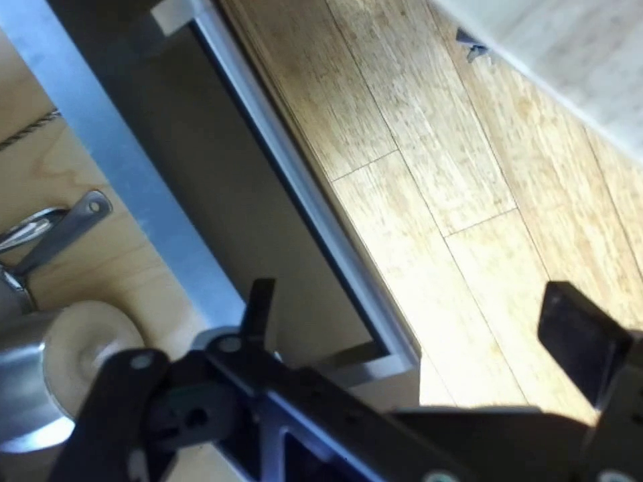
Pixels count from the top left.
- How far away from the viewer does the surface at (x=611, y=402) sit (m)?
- 0.090 m.
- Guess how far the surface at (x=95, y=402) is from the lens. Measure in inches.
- 3.7 in.
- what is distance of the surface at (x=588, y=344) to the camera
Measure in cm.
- 13.4 cm.
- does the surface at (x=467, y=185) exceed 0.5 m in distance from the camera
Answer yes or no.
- Yes.
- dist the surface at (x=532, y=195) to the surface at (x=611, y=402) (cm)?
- 87.5 cm.
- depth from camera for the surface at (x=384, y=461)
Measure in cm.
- 7.2 cm.
